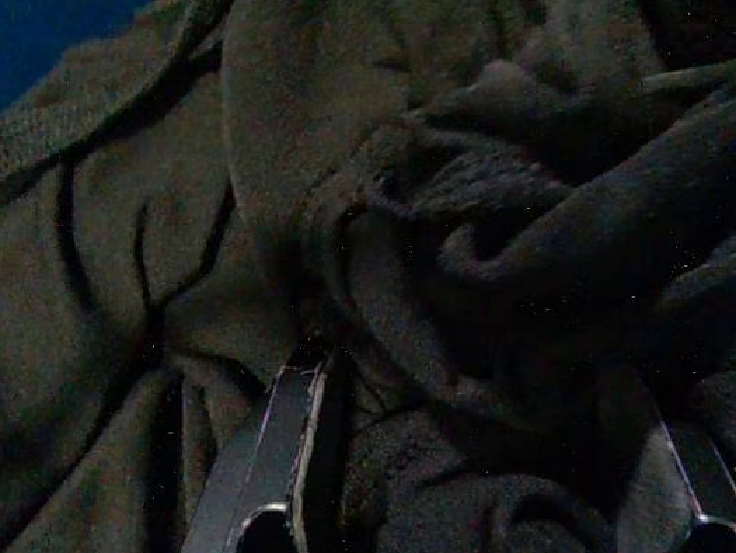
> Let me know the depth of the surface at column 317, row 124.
10.1 centimetres
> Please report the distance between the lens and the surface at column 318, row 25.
10.6 centimetres
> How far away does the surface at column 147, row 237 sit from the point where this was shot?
11.0 centimetres
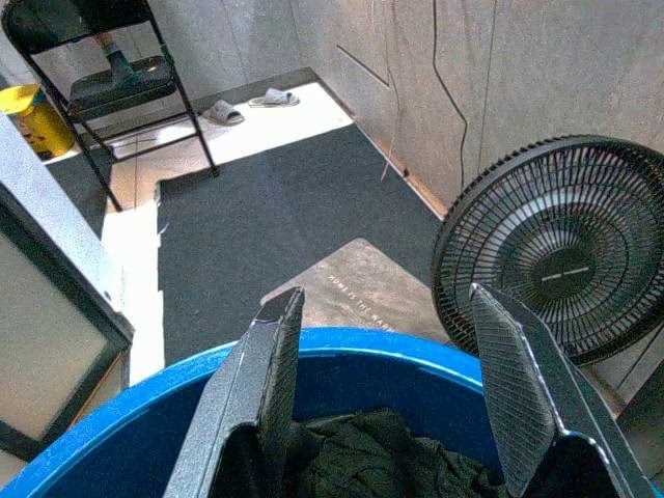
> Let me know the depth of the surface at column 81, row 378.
94.1 centimetres
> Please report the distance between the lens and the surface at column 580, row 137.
47.8 centimetres
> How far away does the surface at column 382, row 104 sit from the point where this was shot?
130.4 centimetres
